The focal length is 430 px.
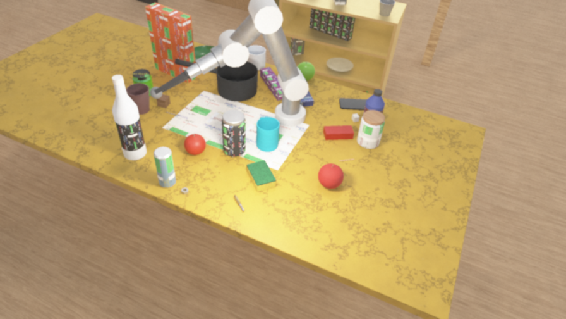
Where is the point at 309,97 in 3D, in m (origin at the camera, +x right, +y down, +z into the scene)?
(0.107, -0.254, 1.754)

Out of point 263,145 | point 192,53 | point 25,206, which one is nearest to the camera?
point 263,145

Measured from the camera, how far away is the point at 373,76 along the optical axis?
2846mm

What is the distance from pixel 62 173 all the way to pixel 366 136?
1730 mm

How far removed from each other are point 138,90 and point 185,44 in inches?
10.25

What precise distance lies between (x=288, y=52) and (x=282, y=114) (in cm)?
26.5

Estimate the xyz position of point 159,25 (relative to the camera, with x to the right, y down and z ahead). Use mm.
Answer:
(-494, -537, 1722)

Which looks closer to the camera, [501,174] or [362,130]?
[362,130]

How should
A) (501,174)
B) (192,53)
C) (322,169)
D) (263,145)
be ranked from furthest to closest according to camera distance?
(501,174)
(192,53)
(263,145)
(322,169)

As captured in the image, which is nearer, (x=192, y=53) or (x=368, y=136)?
(x=368, y=136)

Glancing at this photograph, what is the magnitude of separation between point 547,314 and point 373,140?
3.884ft

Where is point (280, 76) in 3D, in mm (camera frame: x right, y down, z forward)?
(-10, -296, 1543)

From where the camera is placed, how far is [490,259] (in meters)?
2.101

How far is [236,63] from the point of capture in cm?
147.5

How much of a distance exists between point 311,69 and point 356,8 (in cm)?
96.3

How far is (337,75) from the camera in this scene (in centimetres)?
283.2

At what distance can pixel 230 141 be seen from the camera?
4.760 feet

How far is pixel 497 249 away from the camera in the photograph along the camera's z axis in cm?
214.9

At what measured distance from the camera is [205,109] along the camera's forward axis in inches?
66.77

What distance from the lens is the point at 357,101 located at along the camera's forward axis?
1782mm

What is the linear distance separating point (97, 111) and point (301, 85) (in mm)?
790

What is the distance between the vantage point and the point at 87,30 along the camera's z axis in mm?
2125
